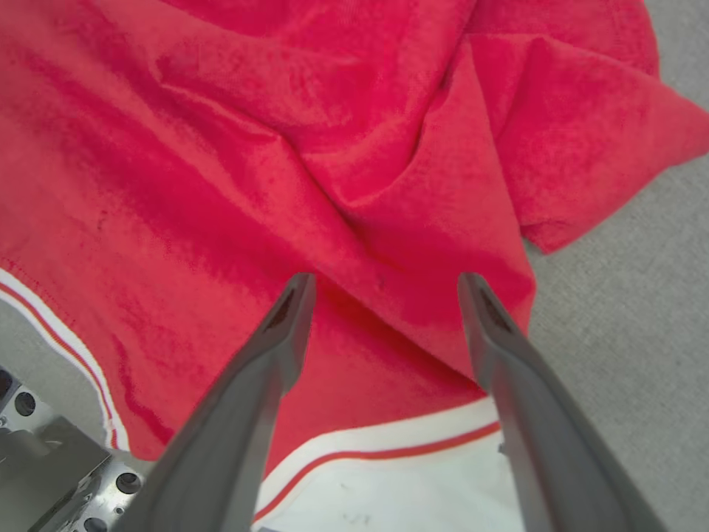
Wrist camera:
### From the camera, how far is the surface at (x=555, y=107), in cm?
12.7 cm.

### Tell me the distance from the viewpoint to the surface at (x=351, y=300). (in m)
0.144 m.

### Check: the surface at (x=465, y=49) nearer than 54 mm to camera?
No.

